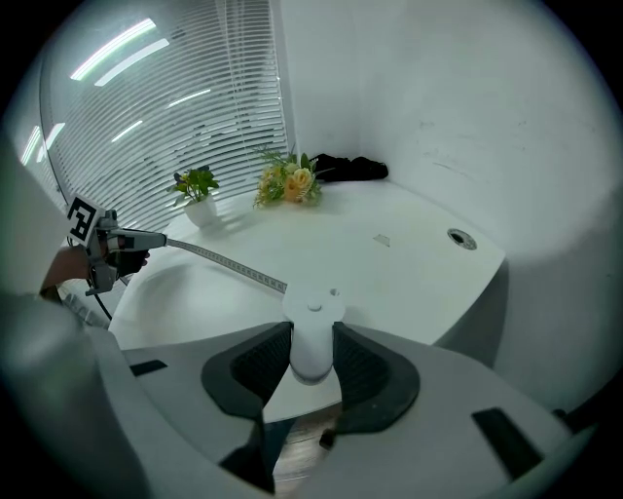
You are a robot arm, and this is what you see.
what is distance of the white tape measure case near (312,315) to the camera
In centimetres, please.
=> 10.8
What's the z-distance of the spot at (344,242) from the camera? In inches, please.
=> 9.3
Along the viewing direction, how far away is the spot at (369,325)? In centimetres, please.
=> 13.5
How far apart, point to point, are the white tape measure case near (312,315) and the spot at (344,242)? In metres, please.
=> 0.153
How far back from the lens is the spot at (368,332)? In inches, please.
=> 3.3
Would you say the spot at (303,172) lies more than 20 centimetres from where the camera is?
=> yes
